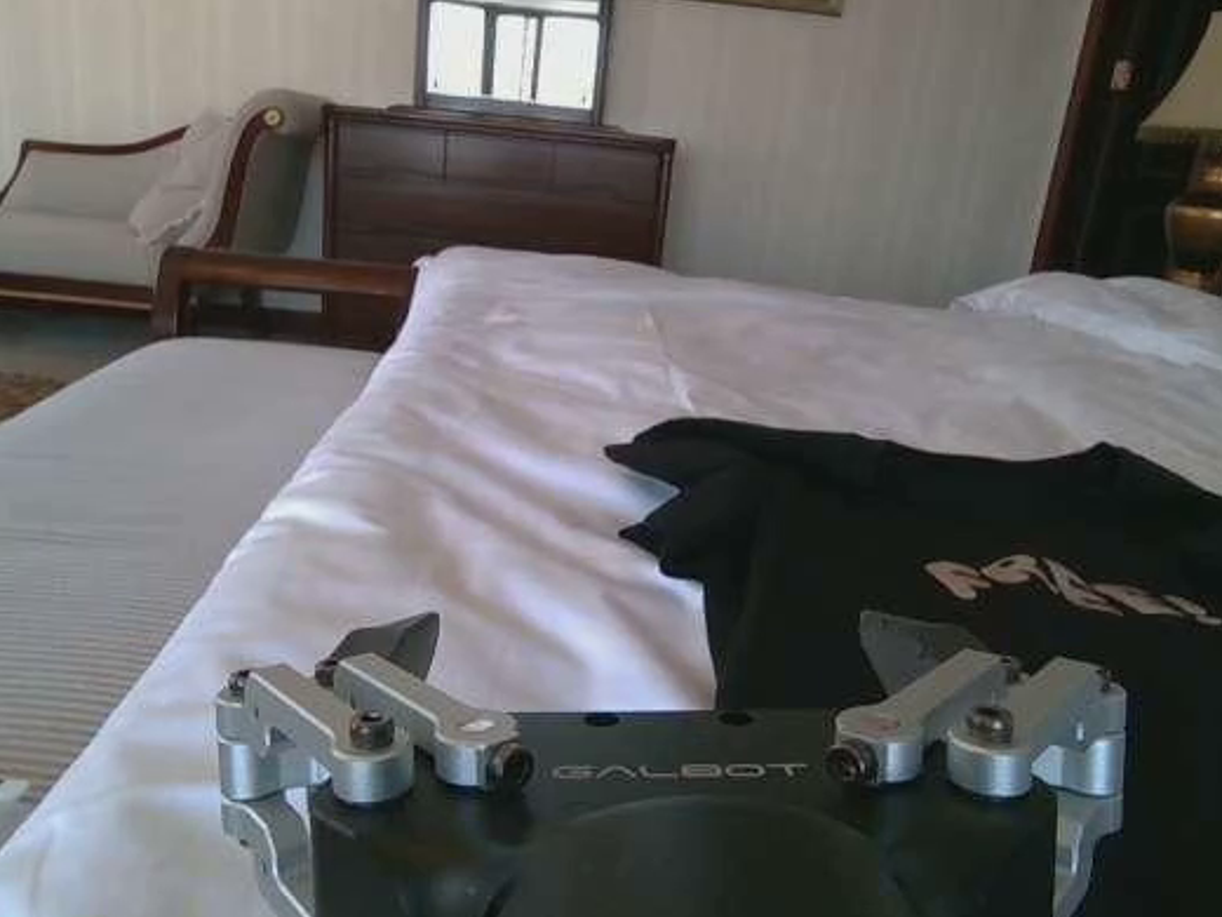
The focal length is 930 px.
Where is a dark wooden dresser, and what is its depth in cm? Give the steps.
Position in the image: (421, 182)
Opposite edges: (327, 183), (665, 196)
Size in pixels = sqrt((665 - 327)^2 + (196 - 183)^2) = 338 px
Real size: about 112.0 cm
Depth = focal length * real size / size in pixels = 930 * 112.0 / 338 = 308.2 cm
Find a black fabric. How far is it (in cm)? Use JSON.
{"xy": [1091, 558], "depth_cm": 59.9}
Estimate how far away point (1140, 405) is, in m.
0.978
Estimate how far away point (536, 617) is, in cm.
44.4
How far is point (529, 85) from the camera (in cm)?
340.7
